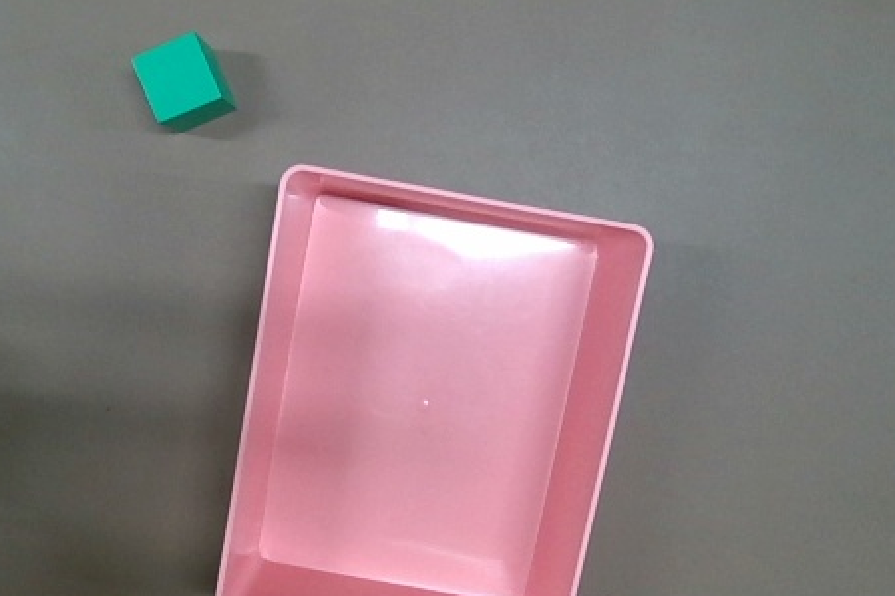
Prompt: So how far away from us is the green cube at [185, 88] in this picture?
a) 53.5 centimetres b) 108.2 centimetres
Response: a)

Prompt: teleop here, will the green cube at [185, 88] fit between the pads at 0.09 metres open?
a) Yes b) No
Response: a)

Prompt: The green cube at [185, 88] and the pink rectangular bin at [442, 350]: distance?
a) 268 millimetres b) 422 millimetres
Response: a)

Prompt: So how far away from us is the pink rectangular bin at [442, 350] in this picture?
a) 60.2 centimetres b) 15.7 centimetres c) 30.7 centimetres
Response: a)

